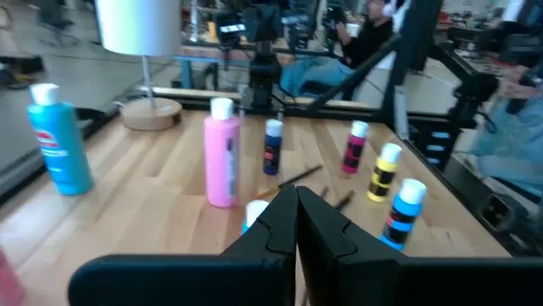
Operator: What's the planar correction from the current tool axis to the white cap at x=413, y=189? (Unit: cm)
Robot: right by 16.0, down by 9.8
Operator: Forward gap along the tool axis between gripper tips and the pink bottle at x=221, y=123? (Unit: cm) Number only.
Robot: 25.8
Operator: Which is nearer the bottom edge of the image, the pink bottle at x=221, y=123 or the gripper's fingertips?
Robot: The gripper's fingertips
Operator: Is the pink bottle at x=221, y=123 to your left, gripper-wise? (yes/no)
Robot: Yes
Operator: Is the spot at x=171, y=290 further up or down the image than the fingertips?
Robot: Down
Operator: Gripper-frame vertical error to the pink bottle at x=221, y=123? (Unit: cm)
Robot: down by 2.9
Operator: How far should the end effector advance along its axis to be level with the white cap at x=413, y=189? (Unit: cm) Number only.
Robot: 20.3
